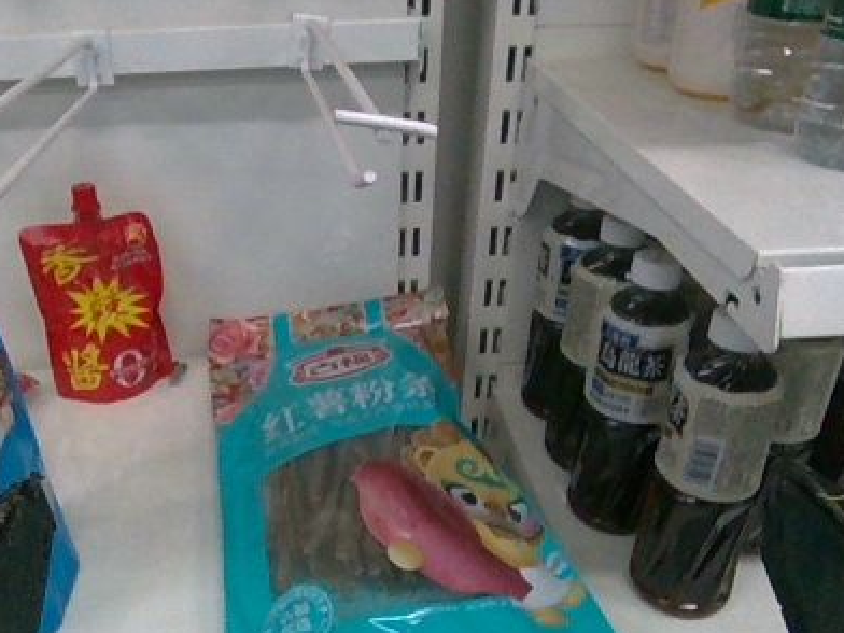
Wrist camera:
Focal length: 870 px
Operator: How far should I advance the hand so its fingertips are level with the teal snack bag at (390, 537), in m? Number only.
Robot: 0.287
